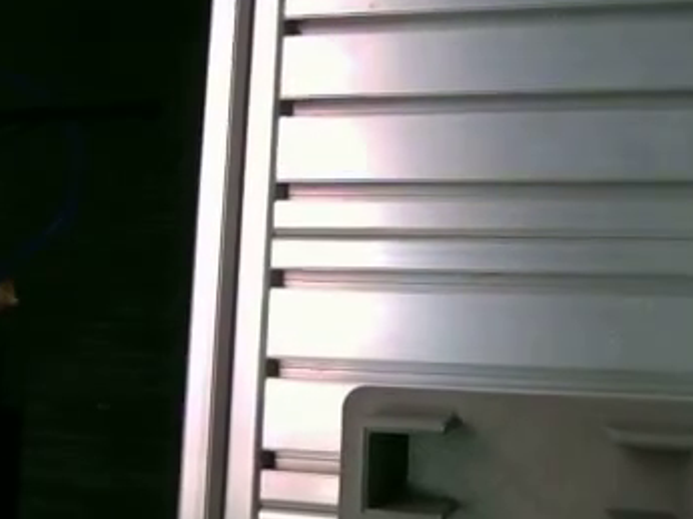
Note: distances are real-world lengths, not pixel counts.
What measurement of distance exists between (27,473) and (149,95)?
0.625m

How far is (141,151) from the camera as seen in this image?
1247 millimetres

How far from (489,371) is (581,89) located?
126 millimetres

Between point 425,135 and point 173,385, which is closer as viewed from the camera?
point 425,135

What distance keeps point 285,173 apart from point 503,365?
0.124 metres

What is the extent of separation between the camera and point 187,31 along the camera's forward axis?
4.216ft

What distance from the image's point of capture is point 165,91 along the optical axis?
4.225ft

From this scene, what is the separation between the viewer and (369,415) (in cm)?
33.5

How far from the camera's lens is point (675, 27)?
328 mm

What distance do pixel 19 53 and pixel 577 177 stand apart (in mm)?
1218

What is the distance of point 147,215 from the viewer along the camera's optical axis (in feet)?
4.089

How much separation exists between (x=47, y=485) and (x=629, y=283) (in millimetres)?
1143

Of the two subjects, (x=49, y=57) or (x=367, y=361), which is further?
(x=49, y=57)

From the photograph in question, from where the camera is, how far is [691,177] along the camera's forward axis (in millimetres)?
330

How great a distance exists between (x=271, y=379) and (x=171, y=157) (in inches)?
37.56

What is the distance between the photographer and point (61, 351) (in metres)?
1.259

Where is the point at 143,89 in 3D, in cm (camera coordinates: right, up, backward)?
(-33.2, 27.9, -129.4)

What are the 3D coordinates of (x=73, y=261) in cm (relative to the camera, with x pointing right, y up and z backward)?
(-42.8, -0.2, -125.7)

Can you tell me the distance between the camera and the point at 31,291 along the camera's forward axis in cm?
126.0

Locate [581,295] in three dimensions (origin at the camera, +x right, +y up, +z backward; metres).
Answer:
(0.099, -0.015, -0.333)

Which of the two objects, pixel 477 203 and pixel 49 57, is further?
pixel 49 57
